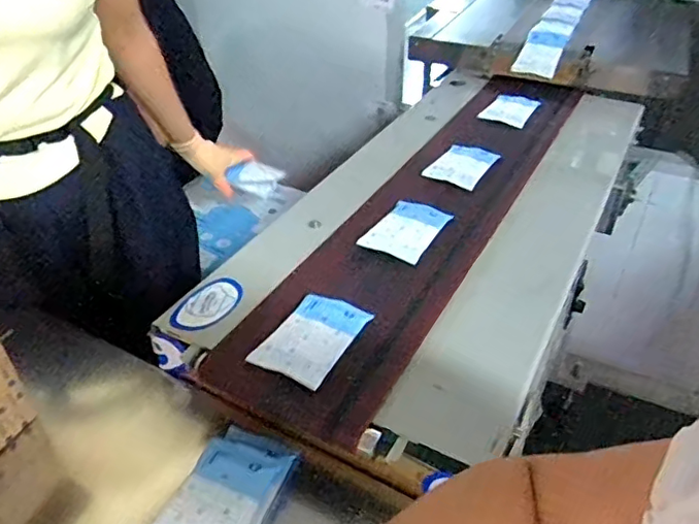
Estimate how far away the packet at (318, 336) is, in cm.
66.1
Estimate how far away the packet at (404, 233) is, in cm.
84.3
